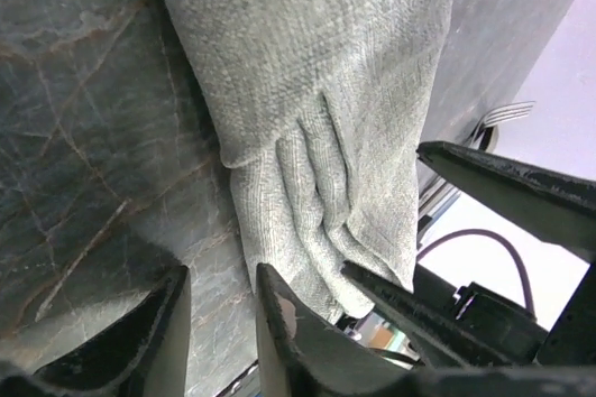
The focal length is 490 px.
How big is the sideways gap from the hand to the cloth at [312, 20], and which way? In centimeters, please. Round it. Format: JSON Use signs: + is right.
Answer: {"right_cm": 2}
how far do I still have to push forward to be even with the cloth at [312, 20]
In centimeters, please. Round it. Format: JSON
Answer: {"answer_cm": 1}
